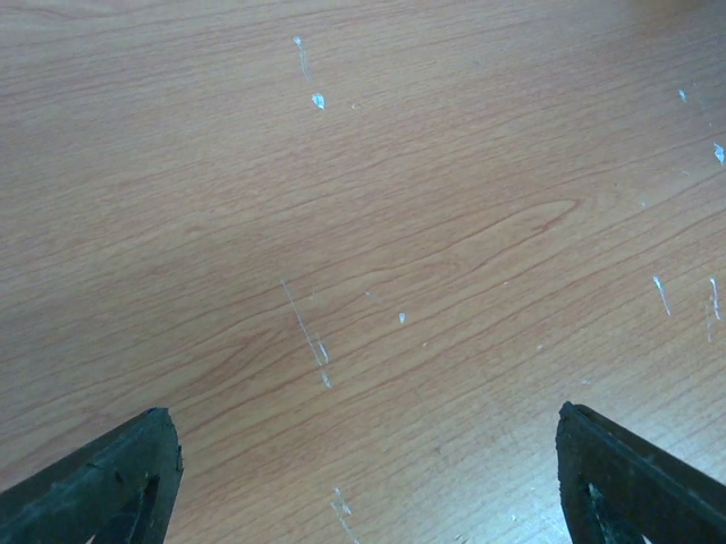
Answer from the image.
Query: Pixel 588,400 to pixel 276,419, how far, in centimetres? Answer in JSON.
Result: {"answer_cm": 13.2}
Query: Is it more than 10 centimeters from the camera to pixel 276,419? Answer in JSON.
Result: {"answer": true}
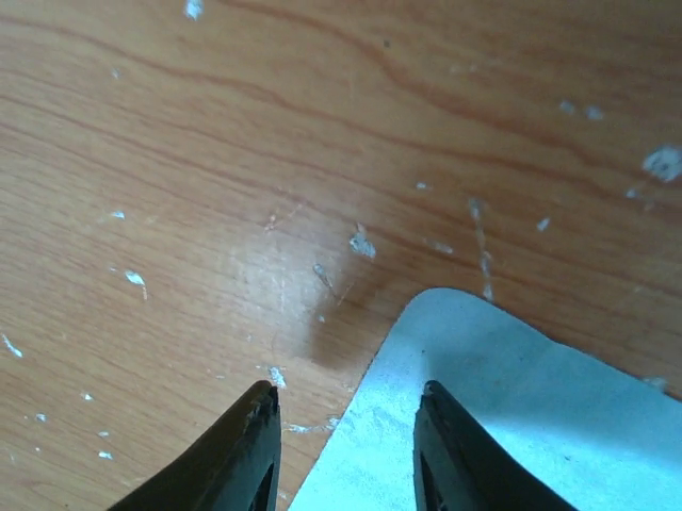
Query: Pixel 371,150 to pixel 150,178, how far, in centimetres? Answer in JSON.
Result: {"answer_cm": 5.6}
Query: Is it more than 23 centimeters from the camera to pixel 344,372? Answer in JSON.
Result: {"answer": false}
